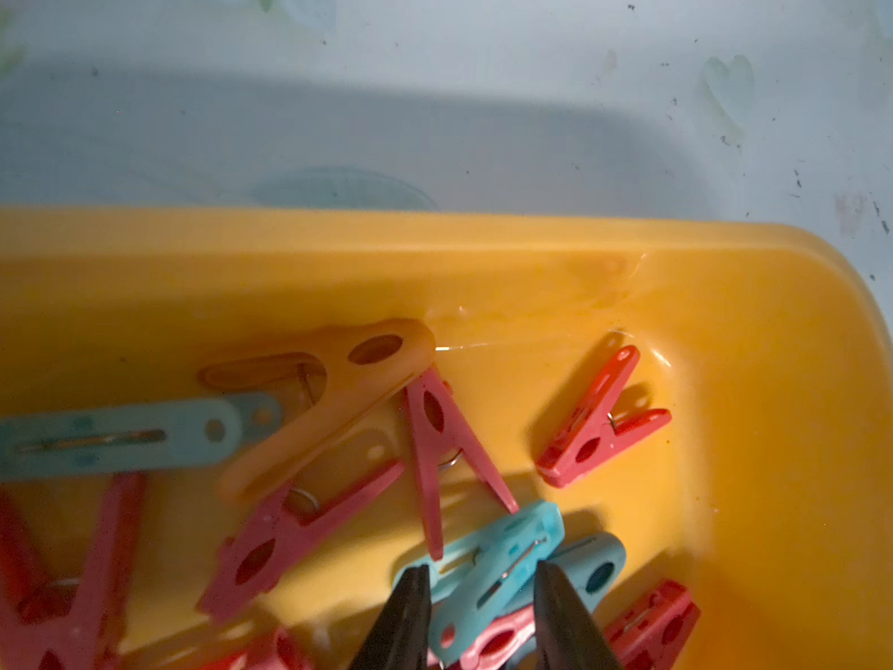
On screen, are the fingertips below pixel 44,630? no
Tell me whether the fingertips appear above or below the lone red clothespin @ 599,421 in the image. below
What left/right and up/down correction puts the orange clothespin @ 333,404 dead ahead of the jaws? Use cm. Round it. 4 to the left, then 4 up
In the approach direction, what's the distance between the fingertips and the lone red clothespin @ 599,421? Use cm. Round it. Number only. 5
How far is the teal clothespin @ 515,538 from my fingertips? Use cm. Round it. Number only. 3
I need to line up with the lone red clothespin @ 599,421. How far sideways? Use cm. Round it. 4 to the right
